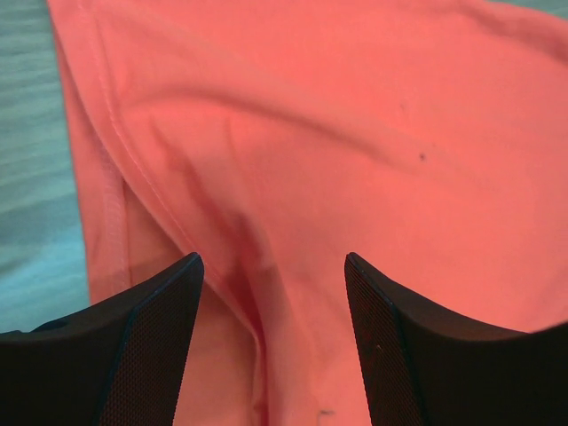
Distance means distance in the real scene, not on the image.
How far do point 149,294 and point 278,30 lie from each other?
169 millimetres

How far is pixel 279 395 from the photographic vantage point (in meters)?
0.199

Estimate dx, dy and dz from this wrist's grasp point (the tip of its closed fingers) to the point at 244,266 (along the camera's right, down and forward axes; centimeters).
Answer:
(-1.7, 1.0, 4.1)

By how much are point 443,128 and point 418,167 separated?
3.5 centimetres

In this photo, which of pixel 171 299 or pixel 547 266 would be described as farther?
pixel 547 266

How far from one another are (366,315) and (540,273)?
23.8cm

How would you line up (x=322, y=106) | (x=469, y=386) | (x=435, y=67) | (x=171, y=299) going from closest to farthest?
(x=469, y=386) → (x=171, y=299) → (x=322, y=106) → (x=435, y=67)

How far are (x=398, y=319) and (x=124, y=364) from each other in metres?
0.063

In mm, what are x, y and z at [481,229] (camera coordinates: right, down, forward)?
(142, 8, 251)

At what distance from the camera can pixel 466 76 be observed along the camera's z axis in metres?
0.246

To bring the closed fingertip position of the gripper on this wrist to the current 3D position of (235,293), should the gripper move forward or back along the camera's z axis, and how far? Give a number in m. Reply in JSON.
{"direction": "forward", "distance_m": 0.039}

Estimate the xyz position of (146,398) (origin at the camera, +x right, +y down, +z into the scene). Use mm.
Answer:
(-37, 48, 91)

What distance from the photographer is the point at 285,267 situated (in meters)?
0.201

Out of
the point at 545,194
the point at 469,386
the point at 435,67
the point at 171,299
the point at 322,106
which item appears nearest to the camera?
the point at 469,386

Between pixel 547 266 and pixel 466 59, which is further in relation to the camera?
pixel 547 266

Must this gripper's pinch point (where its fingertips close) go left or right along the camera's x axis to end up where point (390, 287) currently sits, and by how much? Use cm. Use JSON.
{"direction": "right", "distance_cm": 3.7}

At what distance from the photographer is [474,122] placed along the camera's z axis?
0.249 m

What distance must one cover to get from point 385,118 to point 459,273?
0.121 metres

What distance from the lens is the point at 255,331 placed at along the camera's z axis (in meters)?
0.191

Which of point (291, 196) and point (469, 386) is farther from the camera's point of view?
point (291, 196)

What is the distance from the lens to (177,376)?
0.116 metres

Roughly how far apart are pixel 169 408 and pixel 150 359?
1.03 inches

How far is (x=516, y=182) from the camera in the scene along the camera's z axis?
0.862 feet

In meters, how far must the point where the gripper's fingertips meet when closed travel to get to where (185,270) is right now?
0.039

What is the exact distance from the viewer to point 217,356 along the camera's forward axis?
188 millimetres

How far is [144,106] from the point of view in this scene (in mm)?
176

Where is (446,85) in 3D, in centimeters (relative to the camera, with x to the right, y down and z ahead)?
(11.2, -9.2, 24.0)
